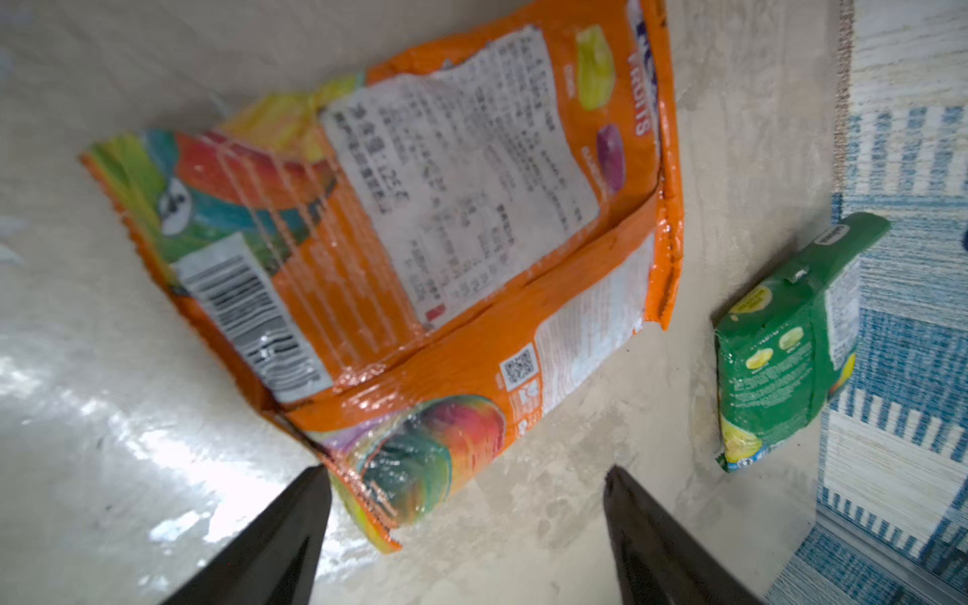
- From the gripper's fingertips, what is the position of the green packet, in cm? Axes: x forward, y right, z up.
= (11.5, 20.1, 2.8)
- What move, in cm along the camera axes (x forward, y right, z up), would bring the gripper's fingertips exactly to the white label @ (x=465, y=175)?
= (-1.4, 0.1, 7.7)
